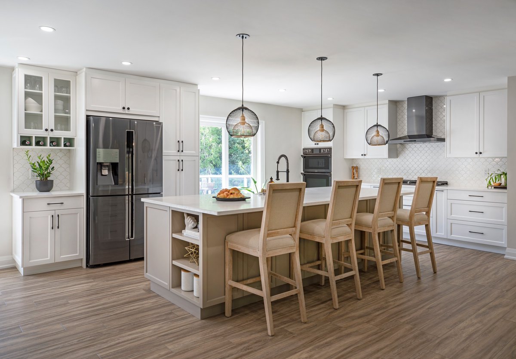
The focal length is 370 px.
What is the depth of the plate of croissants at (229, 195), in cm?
340.6
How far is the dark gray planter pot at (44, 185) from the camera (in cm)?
432.4
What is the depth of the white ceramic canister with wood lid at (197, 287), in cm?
293.6
